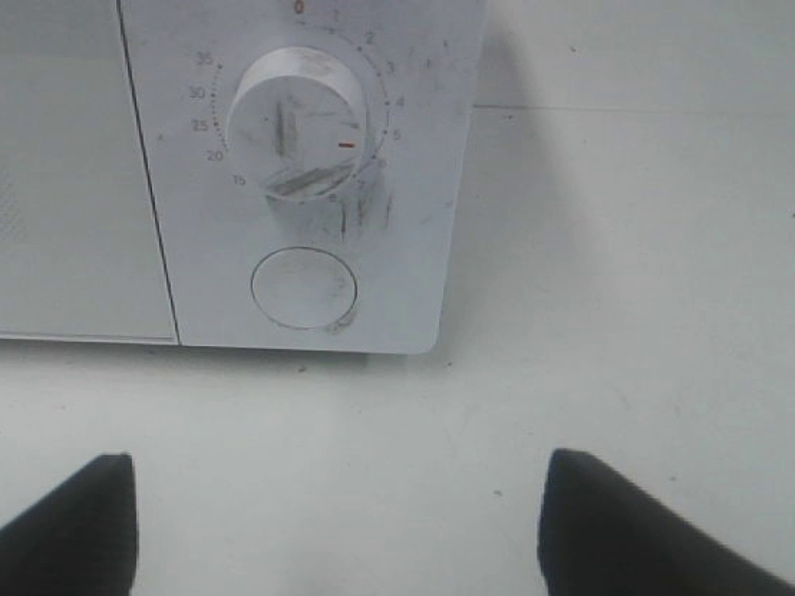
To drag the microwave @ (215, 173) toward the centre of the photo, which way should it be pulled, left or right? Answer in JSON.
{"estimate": "right"}

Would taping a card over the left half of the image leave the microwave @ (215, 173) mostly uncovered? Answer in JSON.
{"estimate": "no"}

